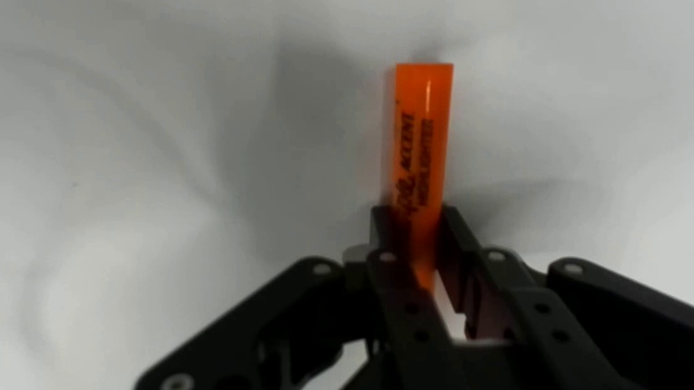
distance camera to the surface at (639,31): 156 mm
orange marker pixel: (423,138)
